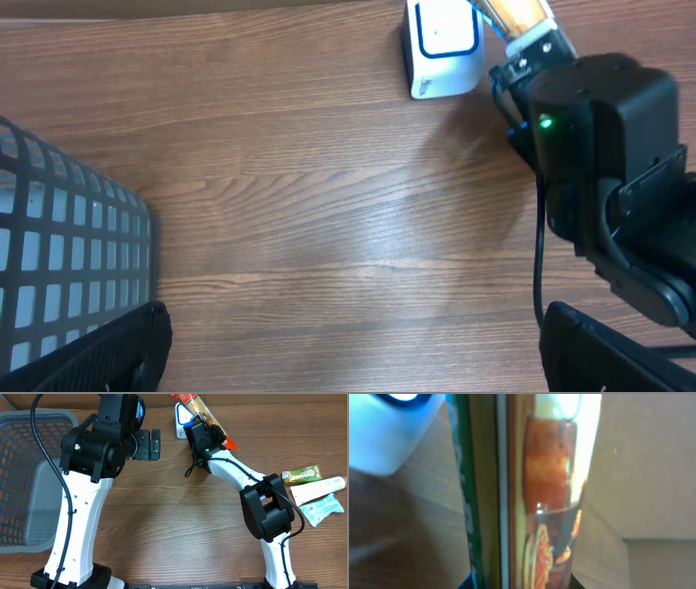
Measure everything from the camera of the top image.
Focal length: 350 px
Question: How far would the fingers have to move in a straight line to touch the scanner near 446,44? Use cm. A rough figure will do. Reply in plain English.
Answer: The scanner near 446,44 sits 42 cm from the gripper's fingertips.

